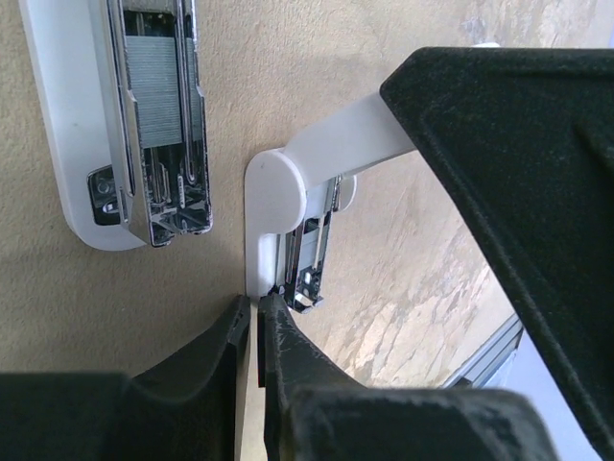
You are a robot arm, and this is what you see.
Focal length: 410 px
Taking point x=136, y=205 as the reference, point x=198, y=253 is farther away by 49 millimetres.
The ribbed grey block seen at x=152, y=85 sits 75 millimetres from the camera.
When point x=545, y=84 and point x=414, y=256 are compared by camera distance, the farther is point x=414, y=256.
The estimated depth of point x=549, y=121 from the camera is 72 millimetres.
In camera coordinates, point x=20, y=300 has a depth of 93 millimetres.
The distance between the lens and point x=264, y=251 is 139 millimetres.
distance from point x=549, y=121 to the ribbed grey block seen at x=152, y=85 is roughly 70 millimetres
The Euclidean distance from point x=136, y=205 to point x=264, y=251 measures 63 millimetres.
